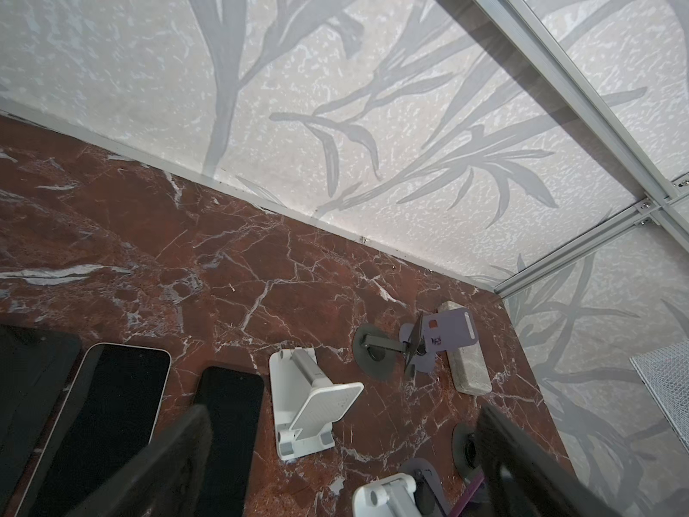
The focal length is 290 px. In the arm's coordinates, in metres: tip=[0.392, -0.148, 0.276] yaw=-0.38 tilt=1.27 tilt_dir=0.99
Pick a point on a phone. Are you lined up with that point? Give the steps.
Phone: at (107, 417)
Where the gripper would land, going straight down: (184, 494)
Offset right in the picture ≈ -0.081 m
Offset up in the picture ≈ 0.046 m
Picture right, in the arm's axes = (cos(yaw), sin(yaw)) = (cos(-0.38), sin(-0.38)) = (0.929, -0.371)
Picture up, in the arm's axes = (-sin(yaw), cos(yaw)) = (0.371, 0.929)
Move = offset right × picture right + offset up × picture up = -0.081 × (0.929, -0.371) + 0.046 × (0.371, 0.929) = (-0.058, 0.073) m
New position = tip + move = (0.392, -0.148) + (-0.058, 0.073) = (0.334, -0.075) m
Length of the move = √((-0.058)² + 0.073²) = 0.093 m
Lined up (within 0.02 m)? 0.093 ≥ 0.02, so no
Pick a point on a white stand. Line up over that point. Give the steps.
White stand: at (311, 403)
Where the gripper would land, going straight down: (184, 494)
Offset right in the picture ≈ 0.077 m
Offset up in the picture ≈ 0.062 m
Picture right, in the arm's axes = (cos(yaw), sin(yaw)) = (cos(-0.38), sin(-0.38)) = (0.929, -0.371)
Picture up, in the arm's axes = (-sin(yaw), cos(yaw)) = (0.371, 0.929)
Move = offset right × picture right + offset up × picture up = 0.077 × (0.929, -0.371) + 0.062 × (0.371, 0.929) = (0.095, 0.029) m
New position = tip + move = (0.392, -0.148) + (0.095, 0.029) = (0.487, -0.119) m
Length of the move = √(0.095² + 0.029²) = 0.099 m
Lined up already (within 0.02 m)? 0.099 ≥ 0.02, so no
